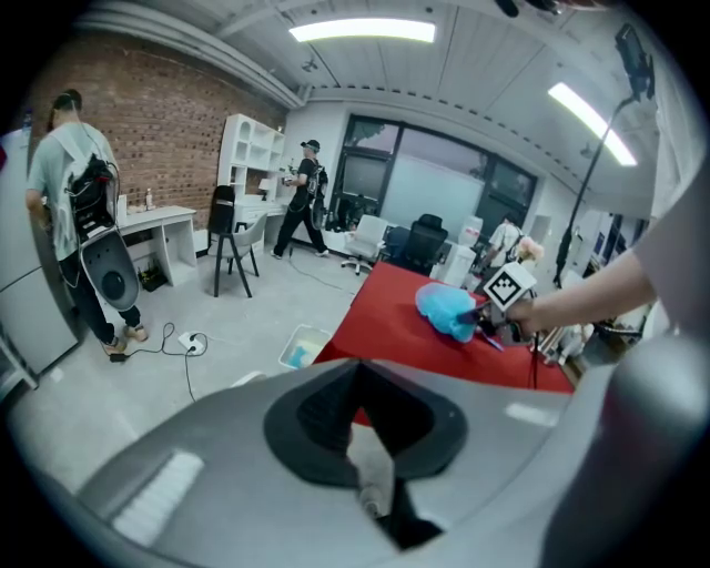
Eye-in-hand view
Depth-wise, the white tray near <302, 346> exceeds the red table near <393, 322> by 0.7m.
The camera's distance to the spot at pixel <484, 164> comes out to 2.2m.
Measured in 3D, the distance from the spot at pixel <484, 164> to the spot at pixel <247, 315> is 4.0m.
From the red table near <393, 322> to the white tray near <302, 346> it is 0.9m.
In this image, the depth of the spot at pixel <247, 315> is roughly 1.3m.
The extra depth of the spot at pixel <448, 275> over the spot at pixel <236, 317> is 1.3m.
